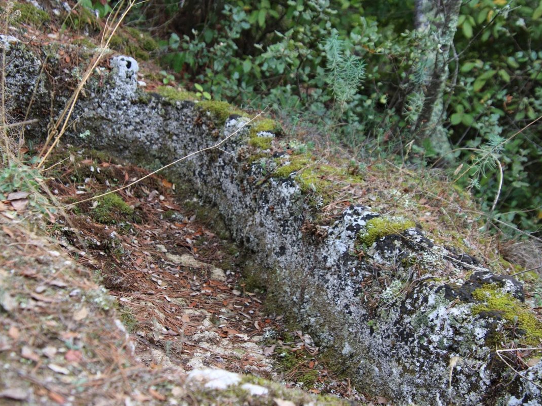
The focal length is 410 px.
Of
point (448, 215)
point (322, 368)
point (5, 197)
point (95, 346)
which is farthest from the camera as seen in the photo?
point (448, 215)

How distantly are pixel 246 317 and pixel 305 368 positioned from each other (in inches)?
26.3

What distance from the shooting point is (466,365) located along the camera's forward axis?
224 cm

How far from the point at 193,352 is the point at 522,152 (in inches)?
203

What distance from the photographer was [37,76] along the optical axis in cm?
404

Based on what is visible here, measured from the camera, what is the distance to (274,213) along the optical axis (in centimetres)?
355

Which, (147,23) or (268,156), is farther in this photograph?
(147,23)

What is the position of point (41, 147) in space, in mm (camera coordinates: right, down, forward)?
(-2225, -539, 3954)

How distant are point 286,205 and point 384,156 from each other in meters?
1.56

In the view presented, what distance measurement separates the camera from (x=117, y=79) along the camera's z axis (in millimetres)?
4327

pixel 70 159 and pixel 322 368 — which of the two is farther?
pixel 70 159

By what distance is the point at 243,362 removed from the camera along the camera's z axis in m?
2.77

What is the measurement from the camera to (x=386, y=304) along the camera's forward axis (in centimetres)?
265

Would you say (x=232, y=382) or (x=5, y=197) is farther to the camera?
(x=5, y=197)

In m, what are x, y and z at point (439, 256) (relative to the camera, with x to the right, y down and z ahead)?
(1.13, 0.36, 2.73)

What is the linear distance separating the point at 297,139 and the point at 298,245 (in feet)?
4.08

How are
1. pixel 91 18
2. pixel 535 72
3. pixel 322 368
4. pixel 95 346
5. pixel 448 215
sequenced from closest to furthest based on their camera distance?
pixel 95 346 → pixel 322 368 → pixel 448 215 → pixel 91 18 → pixel 535 72

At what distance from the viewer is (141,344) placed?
259 cm

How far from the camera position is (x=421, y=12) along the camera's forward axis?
513 cm

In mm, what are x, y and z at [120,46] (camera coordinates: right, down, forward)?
(-1850, -1925, 4996)

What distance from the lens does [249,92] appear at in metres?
5.22

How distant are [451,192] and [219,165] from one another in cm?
245

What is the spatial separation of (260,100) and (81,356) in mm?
4079
